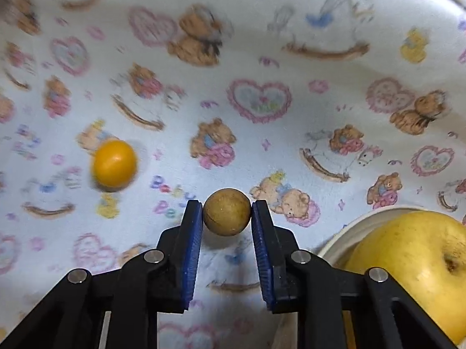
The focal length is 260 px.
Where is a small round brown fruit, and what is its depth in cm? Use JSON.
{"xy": [227, 207], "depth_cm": 11.3}
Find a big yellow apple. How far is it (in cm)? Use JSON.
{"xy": [430, 256], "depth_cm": 7.8}
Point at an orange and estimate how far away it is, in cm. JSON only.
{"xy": [113, 165], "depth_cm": 14.3}
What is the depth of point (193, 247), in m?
0.087
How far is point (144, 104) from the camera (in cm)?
15.1
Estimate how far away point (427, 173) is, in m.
0.134
